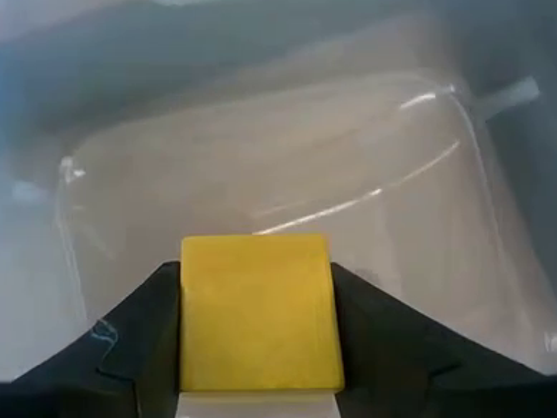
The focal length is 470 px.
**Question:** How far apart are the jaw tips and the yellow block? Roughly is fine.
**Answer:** 24 millimetres

